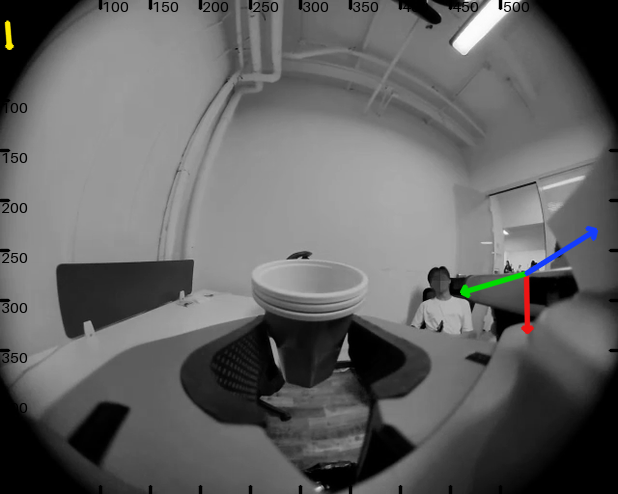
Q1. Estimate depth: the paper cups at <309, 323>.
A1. 0.06 metres

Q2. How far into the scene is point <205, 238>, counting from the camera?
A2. 1.00 metres

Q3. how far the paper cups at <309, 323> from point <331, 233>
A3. 1.19 metres

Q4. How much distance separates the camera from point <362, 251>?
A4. 1.27 metres

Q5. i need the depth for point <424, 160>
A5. 1.45 metres

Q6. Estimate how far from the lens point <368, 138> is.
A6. 1.35 metres

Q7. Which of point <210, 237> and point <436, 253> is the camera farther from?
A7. point <436, 253>

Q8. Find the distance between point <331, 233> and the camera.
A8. 1.22 metres

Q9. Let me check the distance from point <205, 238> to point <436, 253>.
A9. 2.34 metres

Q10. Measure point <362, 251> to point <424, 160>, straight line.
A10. 1.58 metres

